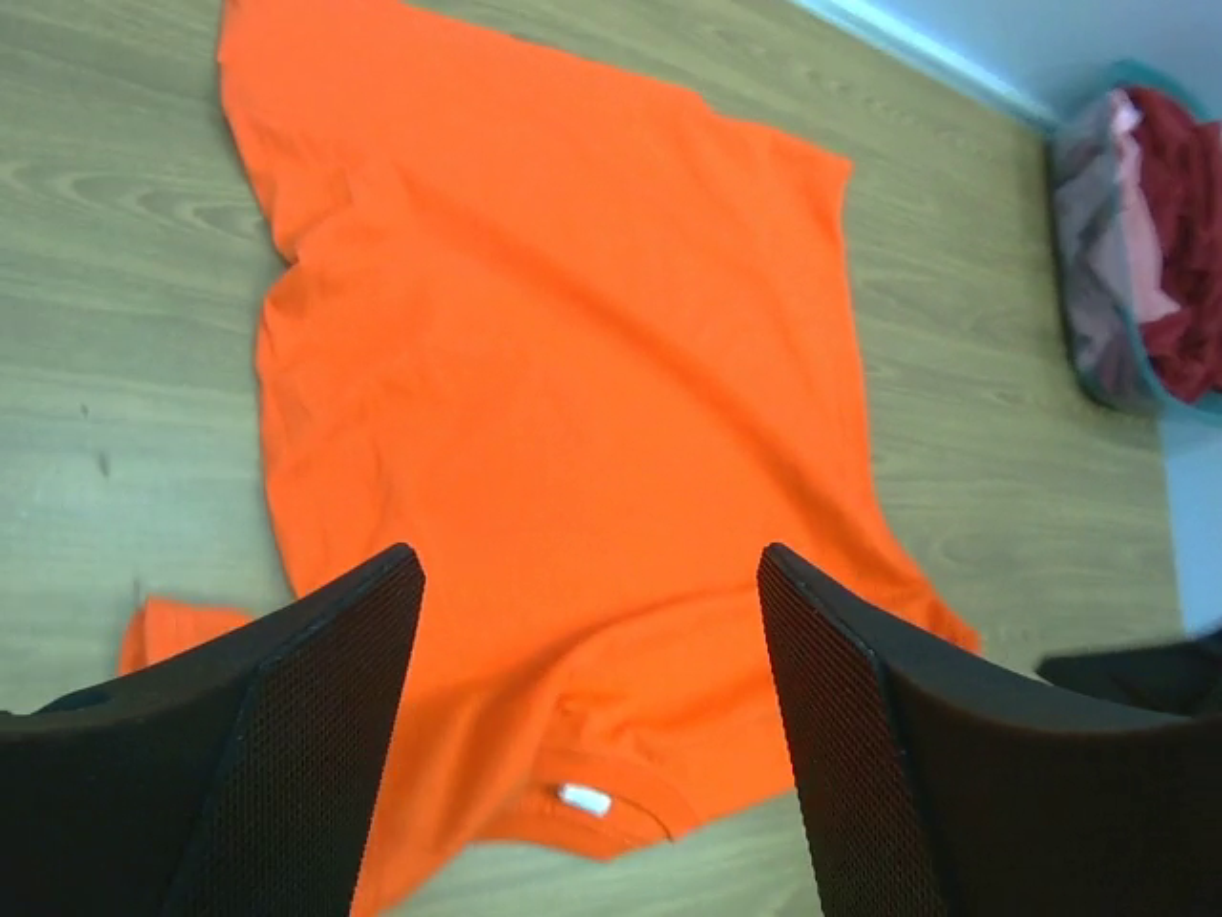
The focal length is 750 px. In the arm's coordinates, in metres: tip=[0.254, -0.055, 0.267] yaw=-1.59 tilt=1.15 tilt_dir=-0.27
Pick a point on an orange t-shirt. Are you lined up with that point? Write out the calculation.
Orange t-shirt: pixel (562, 363)
Where the gripper would land if lowered vertically: (353, 592)
Offset right in the picture ≈ 0.114 m
Offset up in the picture ≈ 0.138 m
Picture right, in the arm's axes = (cos(yaw), sin(yaw)) = (cos(-1.59), sin(-1.59)) = (-0.019, -1.000)
Picture up, in the arm's axes = (-sin(yaw), cos(yaw)) = (1.000, -0.019)
Move = offset right × picture right + offset up × picture up = 0.114 × (-0.019, -1.000) + 0.138 × (1.000, -0.019) = (0.136, -0.117) m
Goal = tip + move = (0.254, -0.055) + (0.136, -0.117) = (0.390, -0.172) m
Length of the move = √(0.136² + (-0.117)²) = 0.179 m
Lined up (within 0.02 m)? 0.179 ≥ 0.02, so no
